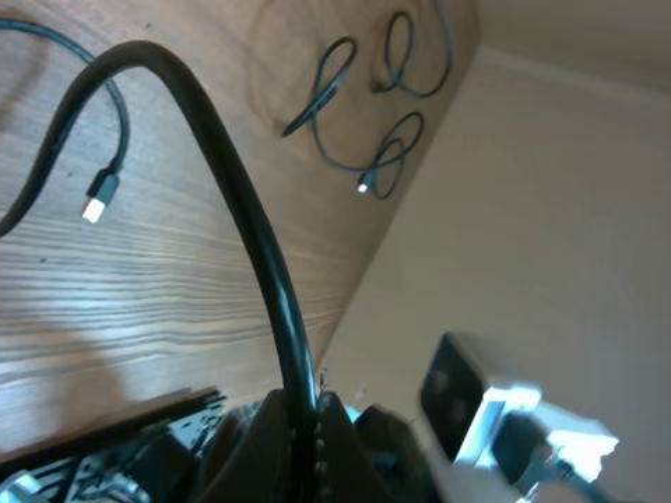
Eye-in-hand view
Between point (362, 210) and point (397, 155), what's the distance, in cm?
Around 11.4 centimeters, point to point.
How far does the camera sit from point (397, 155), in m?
About 0.800 meters.
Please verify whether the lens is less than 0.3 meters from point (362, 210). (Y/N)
N
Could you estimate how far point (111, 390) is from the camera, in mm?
The depth is 439 millimeters.
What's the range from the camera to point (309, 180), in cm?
It's roughly 58.9 centimeters from the lens.
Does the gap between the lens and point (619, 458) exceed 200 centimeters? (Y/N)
N
